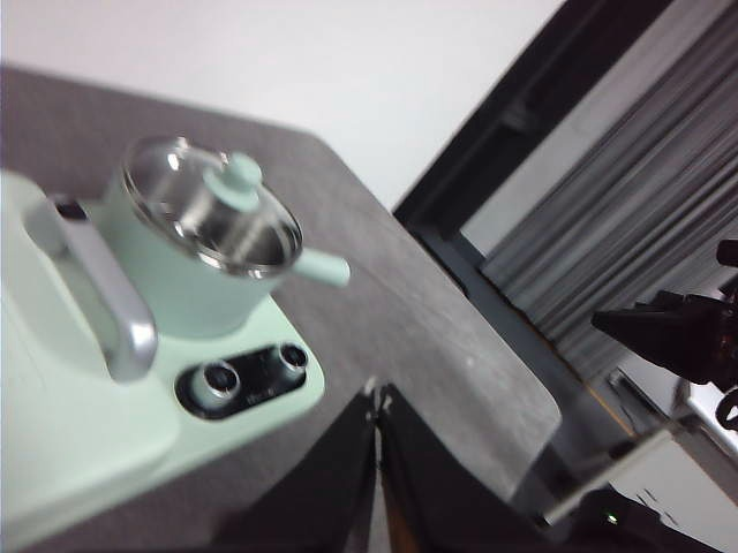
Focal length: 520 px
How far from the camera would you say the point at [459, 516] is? 0.072 meters
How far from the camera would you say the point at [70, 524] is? 0.307 meters
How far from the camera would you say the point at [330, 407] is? 0.564 meters
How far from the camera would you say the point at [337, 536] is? 0.074 meters
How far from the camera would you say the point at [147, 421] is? 0.323 meters
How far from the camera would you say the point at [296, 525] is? 0.071 meters
